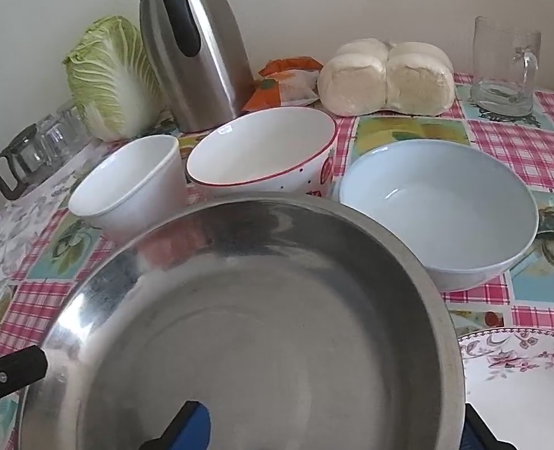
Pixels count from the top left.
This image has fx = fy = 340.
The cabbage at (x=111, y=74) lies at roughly 43 centimetres from the camera.
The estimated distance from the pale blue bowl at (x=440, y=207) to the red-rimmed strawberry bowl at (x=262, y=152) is 15 centimetres.
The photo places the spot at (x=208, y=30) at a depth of 37 centimetres.
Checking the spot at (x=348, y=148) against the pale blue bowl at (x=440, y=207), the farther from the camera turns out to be the spot at (x=348, y=148).
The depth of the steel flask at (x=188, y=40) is 33 centimetres.
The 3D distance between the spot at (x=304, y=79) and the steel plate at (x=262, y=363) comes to 36 centimetres.
